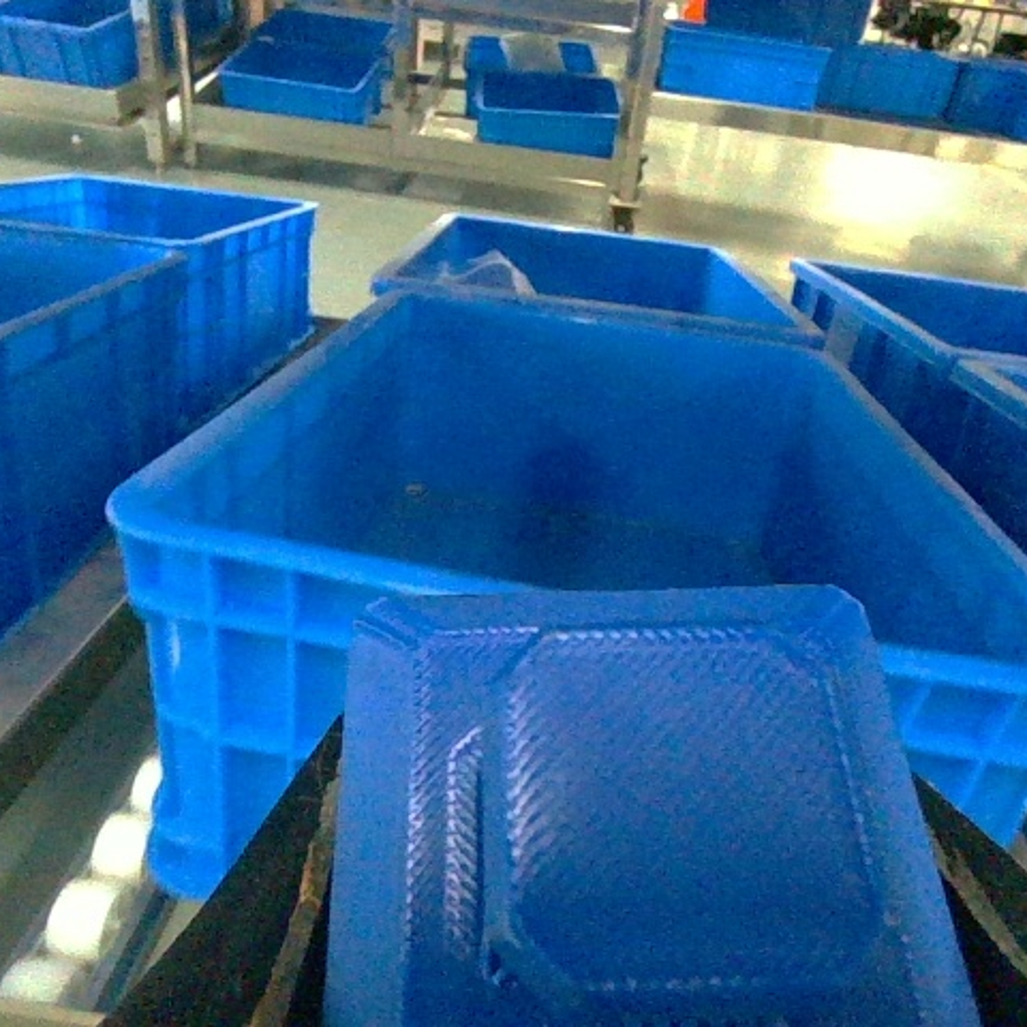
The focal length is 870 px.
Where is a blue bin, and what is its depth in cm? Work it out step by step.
Position in the image: (561, 754)
Edge pixels: (339, 807), (916, 807)
Size in the image = 916 - 339 = 577 px
True size ≈ 4.4 cm
Depth = focal length * true size / size in the image = 870 * 4.4 / 577 = 6.6 cm
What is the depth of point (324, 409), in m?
0.456
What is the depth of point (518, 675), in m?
0.066
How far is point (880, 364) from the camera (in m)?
0.776
